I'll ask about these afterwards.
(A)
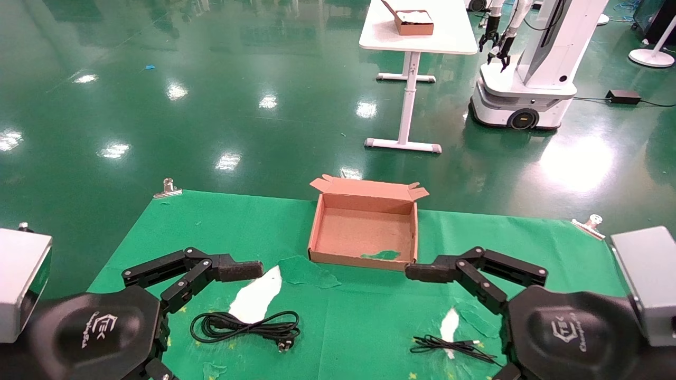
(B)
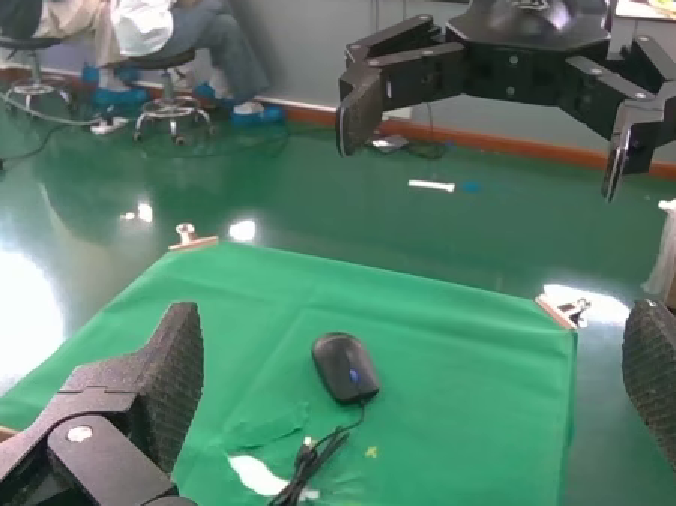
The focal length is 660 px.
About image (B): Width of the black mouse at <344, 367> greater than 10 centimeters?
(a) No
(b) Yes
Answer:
(a)
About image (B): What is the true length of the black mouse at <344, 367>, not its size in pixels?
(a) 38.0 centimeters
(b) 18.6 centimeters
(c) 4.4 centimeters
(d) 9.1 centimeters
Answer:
(d)
